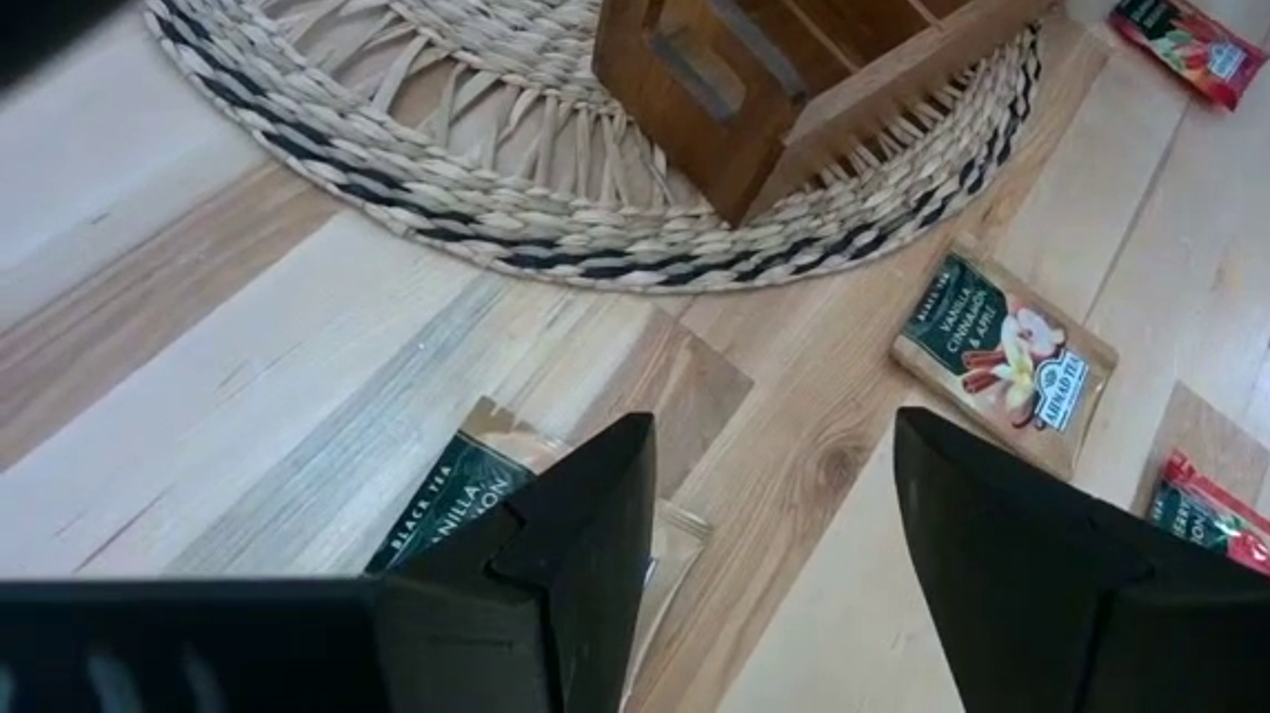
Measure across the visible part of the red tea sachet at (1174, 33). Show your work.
Actual span ≈ 7.6 cm
Edges: (1124, 0), (1249, 84)
Span in the image = √((1249 − 1124)² + (84 − 0)²) = 151 px
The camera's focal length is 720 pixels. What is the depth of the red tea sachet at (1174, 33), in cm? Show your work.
Depth = focal length × actual span / span in the image = 720 × 7.6 / 151 = 36.2 cm
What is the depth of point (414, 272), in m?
0.213
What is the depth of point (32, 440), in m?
0.172
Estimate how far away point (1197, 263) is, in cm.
30.5
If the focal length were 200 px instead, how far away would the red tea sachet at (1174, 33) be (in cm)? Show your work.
Depth = focal length × actual span / span in the image = 200 × 7.6 / 151 = 10.1 cm
